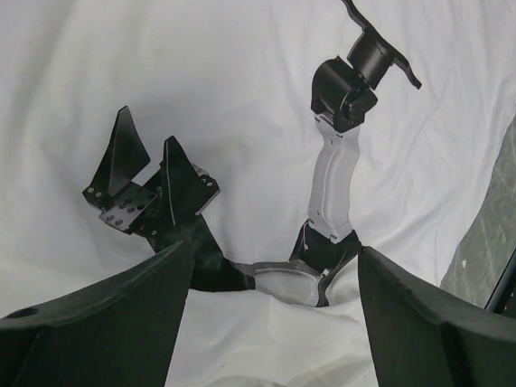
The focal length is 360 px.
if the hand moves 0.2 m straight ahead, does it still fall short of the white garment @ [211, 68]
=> No
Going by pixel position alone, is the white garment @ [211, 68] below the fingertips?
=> No
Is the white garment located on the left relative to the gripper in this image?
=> Yes
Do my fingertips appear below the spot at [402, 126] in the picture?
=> Yes
